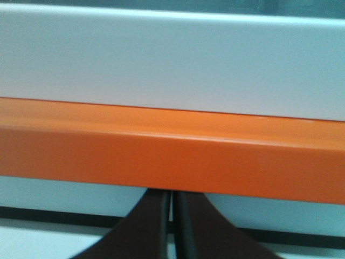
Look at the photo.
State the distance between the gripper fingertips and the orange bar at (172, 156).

I estimate 3.5 cm.

